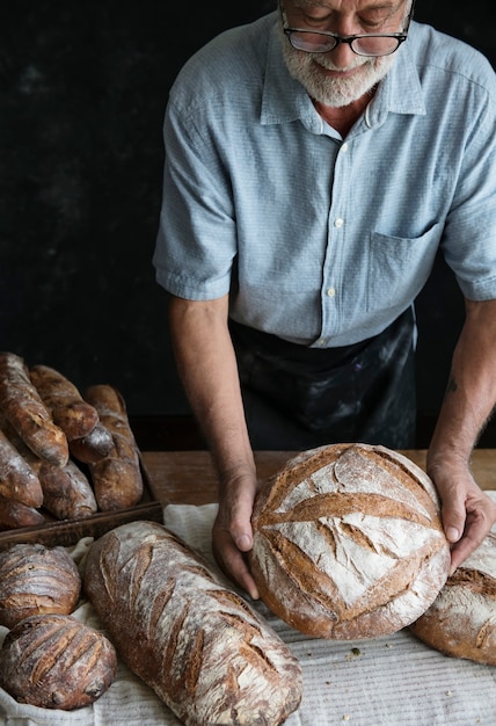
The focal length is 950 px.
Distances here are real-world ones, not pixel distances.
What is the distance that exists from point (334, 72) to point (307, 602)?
3.35 feet

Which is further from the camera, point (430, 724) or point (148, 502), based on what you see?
point (148, 502)

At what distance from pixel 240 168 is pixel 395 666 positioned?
3.59ft

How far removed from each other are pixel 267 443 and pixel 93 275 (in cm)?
132

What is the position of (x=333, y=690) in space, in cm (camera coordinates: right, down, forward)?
(15, 59, 169)

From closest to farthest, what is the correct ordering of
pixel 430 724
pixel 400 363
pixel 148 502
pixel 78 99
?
pixel 430 724, pixel 148 502, pixel 400 363, pixel 78 99

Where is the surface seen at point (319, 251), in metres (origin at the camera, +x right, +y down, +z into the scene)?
(0.17, -0.26, 2.20)

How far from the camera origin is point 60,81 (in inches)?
134

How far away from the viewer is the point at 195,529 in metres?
2.12

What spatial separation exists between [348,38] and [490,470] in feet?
3.77

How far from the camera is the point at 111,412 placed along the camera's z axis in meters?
2.29

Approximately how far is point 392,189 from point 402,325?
1.76ft

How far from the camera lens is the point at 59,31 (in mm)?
3338

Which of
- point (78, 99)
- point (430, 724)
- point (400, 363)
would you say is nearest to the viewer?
point (430, 724)

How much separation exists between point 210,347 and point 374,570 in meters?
0.73

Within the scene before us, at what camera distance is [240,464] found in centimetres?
203

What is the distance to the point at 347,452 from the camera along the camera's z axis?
1.85 meters

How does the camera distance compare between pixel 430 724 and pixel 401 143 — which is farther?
pixel 401 143

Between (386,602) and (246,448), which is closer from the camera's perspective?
(386,602)

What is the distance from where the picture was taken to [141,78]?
344 cm

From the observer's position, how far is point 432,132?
208 cm

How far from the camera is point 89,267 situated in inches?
145

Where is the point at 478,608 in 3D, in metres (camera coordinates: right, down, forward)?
(0.42, 0.45, 1.74)
